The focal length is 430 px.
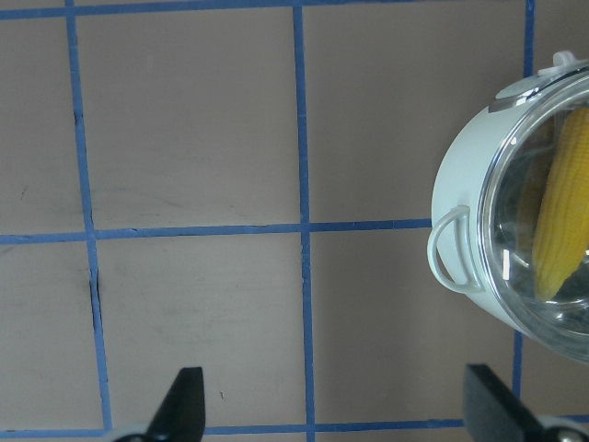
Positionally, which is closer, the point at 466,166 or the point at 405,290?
the point at 466,166

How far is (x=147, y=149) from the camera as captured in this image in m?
0.464

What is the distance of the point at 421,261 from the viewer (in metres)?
0.476

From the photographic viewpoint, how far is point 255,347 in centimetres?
49.0

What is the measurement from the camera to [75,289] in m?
0.484

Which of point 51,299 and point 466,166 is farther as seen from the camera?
point 51,299

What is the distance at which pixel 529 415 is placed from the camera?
0.367ft

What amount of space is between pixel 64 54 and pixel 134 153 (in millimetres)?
126

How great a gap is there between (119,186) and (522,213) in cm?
41.9

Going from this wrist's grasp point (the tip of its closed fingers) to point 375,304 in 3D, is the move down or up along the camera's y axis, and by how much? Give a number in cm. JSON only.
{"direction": "down", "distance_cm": 3.7}

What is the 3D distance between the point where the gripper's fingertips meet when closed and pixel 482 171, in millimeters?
244

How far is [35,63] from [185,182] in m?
0.203

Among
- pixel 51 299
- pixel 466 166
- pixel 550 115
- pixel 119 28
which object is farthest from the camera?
pixel 51 299

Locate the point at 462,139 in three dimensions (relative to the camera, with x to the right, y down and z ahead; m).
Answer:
(0.159, -0.078, 0.412)

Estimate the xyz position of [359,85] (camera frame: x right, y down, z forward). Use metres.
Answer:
(0.065, -0.144, 0.454)

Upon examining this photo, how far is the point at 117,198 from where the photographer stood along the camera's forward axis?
0.471 metres

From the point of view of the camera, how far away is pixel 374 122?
0.459 m

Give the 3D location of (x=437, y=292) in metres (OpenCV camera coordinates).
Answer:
(0.157, 0.081, 0.480)

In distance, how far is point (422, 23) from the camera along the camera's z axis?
44.6cm

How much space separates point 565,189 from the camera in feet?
1.257

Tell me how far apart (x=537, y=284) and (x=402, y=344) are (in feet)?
0.523

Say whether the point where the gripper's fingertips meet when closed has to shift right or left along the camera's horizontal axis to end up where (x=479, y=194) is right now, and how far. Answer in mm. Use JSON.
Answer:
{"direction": "right", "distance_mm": 131}

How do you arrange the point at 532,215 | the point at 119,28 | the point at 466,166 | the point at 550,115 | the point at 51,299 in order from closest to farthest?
the point at 550,115 → the point at 466,166 → the point at 532,215 → the point at 119,28 → the point at 51,299

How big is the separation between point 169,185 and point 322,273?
0.195m

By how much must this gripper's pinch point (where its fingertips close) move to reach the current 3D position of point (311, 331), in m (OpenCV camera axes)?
(0.003, 0.069, 0.327)

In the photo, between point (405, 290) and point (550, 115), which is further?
point (405, 290)

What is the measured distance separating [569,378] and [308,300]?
0.316 metres
